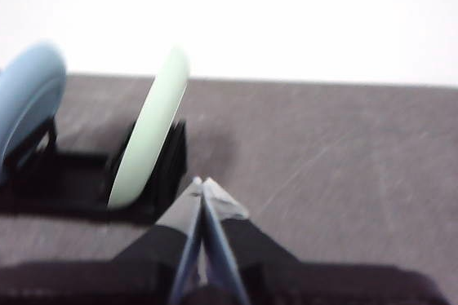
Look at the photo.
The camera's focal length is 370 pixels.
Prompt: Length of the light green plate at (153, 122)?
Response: Roughly 7 in.

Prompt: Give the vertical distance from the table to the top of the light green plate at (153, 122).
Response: Roughly 7 in.

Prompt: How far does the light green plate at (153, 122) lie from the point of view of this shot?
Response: Roughly 13 in.

